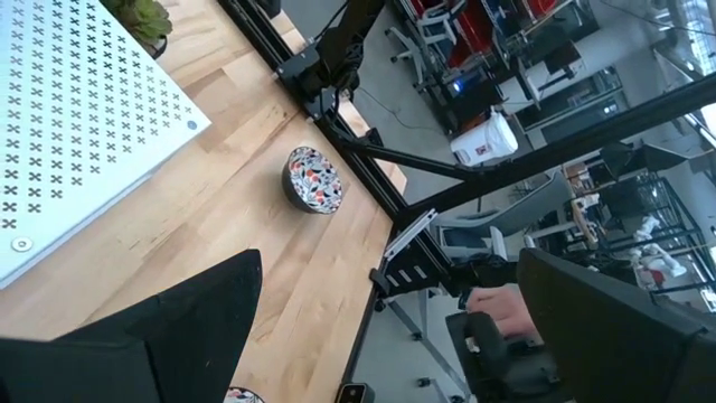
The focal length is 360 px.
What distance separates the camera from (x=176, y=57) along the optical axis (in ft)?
1.777

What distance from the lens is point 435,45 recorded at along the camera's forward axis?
4020mm

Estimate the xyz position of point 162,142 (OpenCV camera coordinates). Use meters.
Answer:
(-0.179, -0.056, 0.325)

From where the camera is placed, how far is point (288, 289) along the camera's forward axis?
1.805ft

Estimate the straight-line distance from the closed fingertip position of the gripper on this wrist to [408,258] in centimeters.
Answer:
80.9

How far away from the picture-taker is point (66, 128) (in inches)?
10.57

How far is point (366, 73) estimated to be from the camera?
10.643 feet

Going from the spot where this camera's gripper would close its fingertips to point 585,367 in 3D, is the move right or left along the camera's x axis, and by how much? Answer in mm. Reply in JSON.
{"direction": "right", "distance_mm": 41}

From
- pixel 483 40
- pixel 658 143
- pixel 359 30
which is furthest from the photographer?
pixel 658 143

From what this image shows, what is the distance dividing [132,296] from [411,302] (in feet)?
7.186

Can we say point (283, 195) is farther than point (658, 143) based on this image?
No

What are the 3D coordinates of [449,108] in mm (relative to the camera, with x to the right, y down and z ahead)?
(1058, -1166, 4344)

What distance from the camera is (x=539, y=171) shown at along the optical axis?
2.281 ft

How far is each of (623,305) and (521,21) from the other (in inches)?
191.88

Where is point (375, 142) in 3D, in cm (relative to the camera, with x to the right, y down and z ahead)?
(3.4, -14.8, 85.9)

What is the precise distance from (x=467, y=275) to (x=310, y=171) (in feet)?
1.702

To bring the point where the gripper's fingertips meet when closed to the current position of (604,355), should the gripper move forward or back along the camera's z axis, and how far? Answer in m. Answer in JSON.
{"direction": "back", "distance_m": 0.034}

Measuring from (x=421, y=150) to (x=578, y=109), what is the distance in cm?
238.9

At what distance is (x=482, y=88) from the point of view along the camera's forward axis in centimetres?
413.2

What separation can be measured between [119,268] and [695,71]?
548.5 centimetres

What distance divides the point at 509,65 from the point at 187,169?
4.099 m

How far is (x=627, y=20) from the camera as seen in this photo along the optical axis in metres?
4.072

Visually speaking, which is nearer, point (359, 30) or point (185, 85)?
point (185, 85)

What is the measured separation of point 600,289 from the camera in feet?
0.254

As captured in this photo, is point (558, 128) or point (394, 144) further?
point (558, 128)

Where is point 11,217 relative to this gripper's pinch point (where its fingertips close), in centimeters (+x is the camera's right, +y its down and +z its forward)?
(-23.0, -1.1, 11.6)

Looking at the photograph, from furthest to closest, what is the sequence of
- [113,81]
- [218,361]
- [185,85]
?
[185,85] > [113,81] > [218,361]
